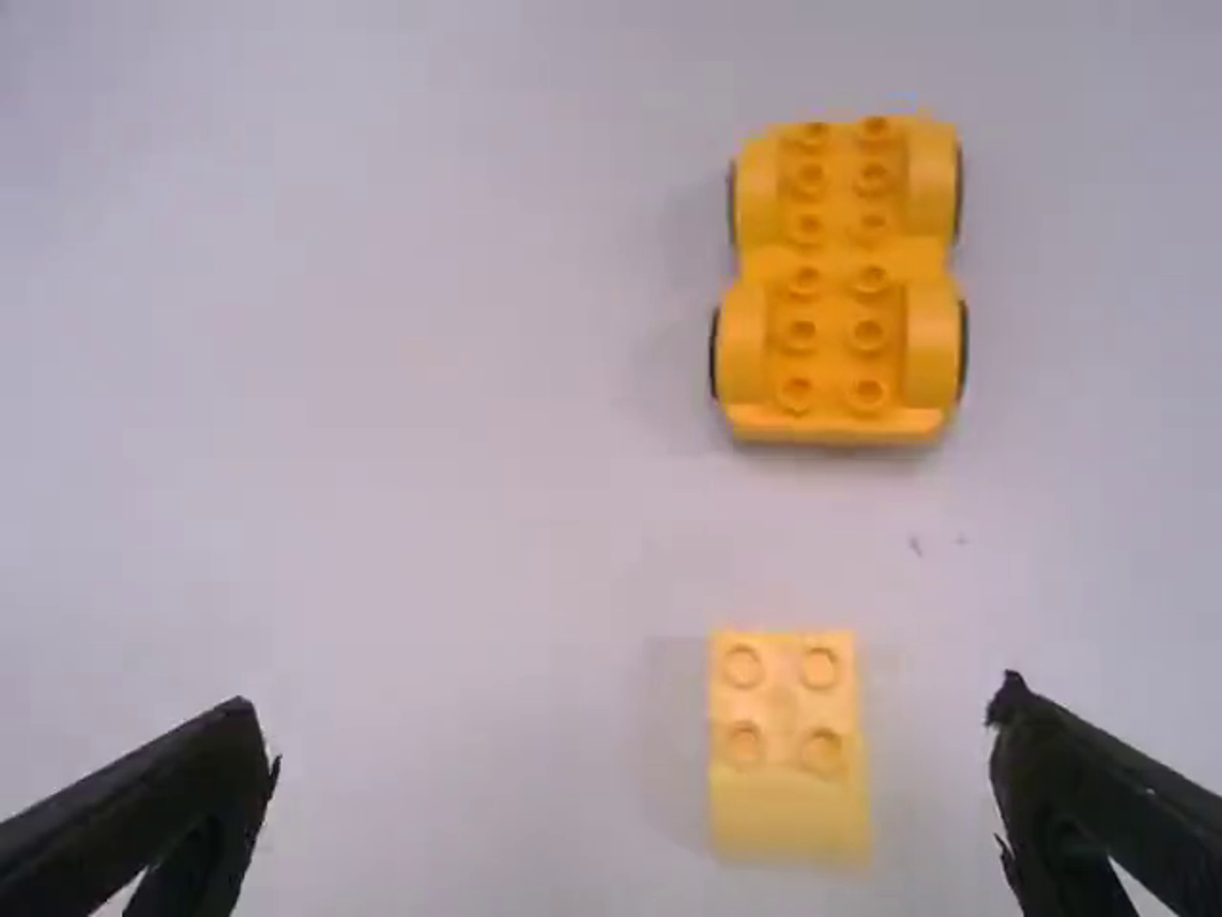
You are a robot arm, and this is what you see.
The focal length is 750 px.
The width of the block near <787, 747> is 3.2 centimeters.
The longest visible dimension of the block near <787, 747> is 4.8 centimeters.
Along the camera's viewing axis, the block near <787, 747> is 15.7 centimeters out.
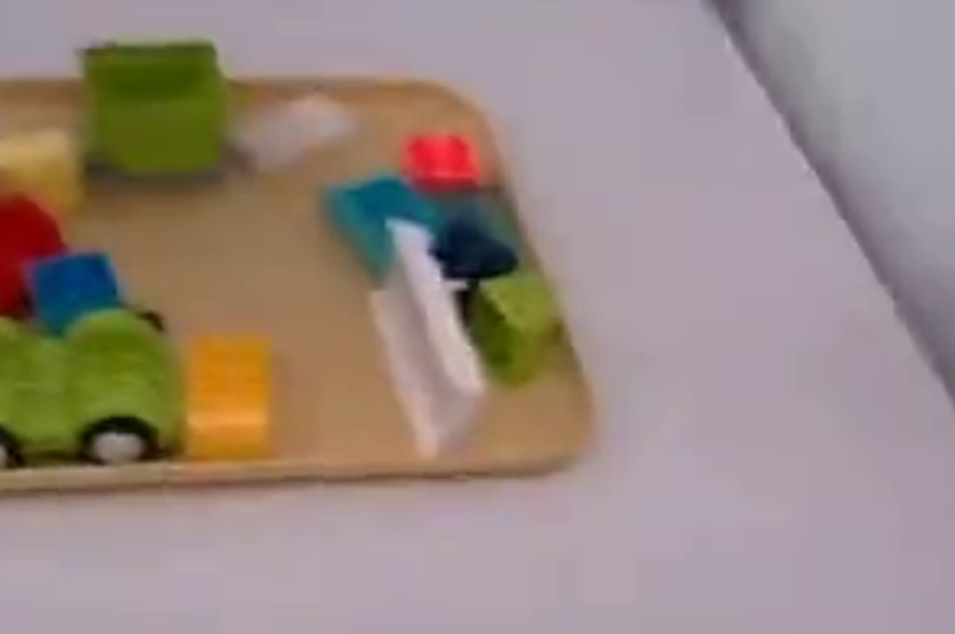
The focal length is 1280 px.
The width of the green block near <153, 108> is 6.4 centimeters.
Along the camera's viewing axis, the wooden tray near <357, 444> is 49.2 centimeters out.
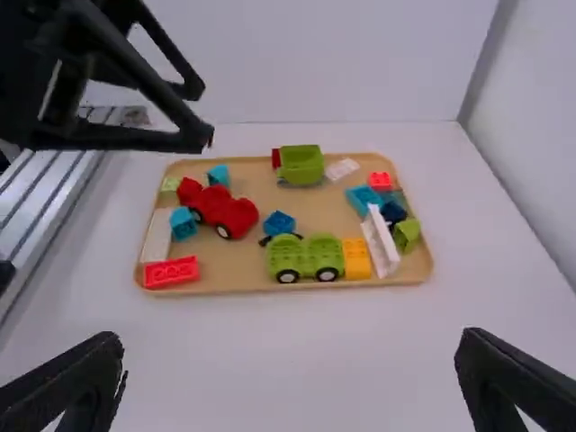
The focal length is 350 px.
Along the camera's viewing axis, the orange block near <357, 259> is 44.2 centimeters out.
